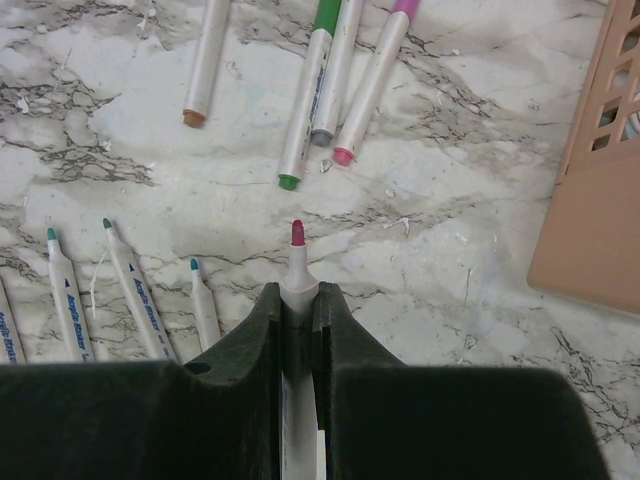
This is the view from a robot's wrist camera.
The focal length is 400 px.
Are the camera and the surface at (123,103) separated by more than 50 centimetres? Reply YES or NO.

NO.

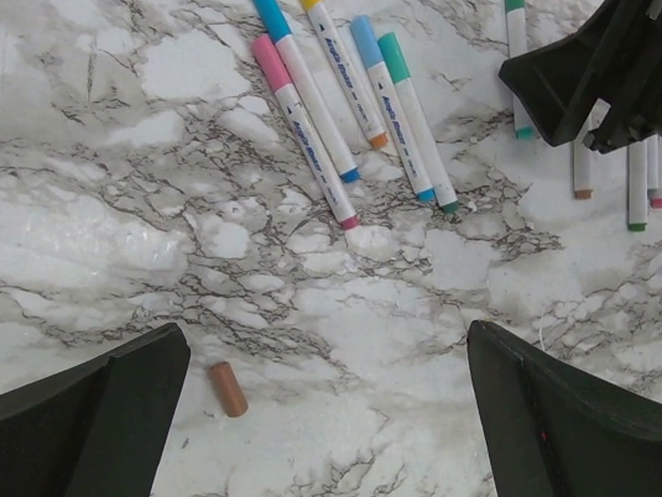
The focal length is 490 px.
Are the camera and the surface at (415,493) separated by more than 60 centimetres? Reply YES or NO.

NO.

